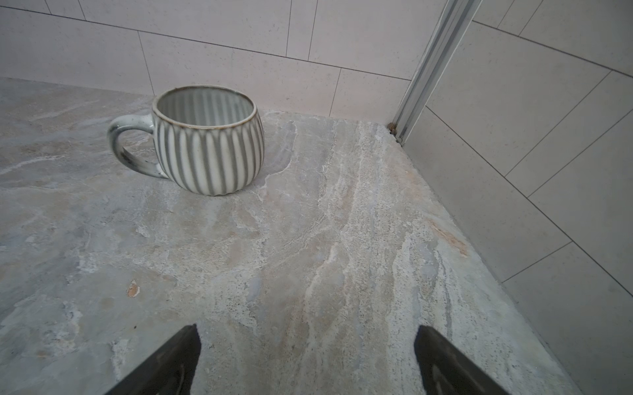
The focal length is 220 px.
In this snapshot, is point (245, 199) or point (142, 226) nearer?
point (142, 226)

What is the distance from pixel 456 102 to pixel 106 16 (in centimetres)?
52.5

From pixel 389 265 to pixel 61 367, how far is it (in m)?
0.249

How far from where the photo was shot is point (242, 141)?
0.641ft

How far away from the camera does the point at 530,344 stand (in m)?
0.198

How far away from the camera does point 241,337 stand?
158 mm

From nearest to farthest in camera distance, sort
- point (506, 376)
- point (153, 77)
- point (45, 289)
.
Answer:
point (45, 289) < point (506, 376) < point (153, 77)

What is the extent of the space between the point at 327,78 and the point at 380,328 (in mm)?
382

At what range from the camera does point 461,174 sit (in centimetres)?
35.6

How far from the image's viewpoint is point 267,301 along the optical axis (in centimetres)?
17.7

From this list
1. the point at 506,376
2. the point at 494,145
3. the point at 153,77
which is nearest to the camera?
the point at 506,376

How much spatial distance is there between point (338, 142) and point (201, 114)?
207 mm

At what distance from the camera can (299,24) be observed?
340mm

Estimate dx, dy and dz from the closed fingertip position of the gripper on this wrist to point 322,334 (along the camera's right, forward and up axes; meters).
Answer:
(0.014, 0.075, -0.036)

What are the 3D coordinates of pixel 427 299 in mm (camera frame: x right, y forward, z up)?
(114, 207, -75)

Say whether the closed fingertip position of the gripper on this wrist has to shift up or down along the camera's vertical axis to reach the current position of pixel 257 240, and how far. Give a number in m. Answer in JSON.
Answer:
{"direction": "up", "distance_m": 0.026}

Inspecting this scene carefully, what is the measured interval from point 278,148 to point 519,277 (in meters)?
0.350

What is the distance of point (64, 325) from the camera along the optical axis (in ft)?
0.470

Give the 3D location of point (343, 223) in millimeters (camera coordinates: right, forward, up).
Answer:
(43, 248, -11)

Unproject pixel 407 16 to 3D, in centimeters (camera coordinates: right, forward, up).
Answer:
(16.3, 35.3, 29.3)

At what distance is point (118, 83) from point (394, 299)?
0.485m

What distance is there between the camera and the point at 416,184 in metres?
0.326

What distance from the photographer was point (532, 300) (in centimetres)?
26.6

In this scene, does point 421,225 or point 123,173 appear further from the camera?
point 421,225

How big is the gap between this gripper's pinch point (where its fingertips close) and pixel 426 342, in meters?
0.048

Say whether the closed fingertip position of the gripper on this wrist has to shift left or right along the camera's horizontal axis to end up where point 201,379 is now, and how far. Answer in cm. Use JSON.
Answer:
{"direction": "left", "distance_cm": 6.3}

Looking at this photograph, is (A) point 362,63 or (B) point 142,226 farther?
(A) point 362,63
